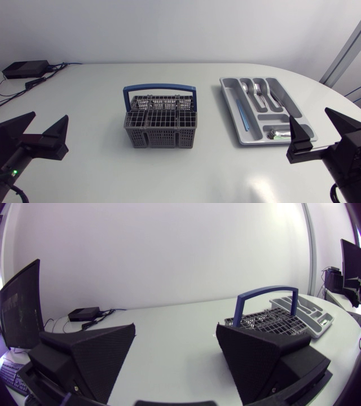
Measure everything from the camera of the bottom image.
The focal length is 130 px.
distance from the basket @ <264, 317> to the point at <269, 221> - 87.0 centimeters
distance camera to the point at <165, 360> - 36.1 centimeters
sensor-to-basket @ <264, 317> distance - 29.2 centimeters
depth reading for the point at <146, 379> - 28.6 centimeters
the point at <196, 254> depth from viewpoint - 73.7 centimeters
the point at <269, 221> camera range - 66.0 centimeters
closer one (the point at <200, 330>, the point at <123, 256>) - The point at <200, 330>
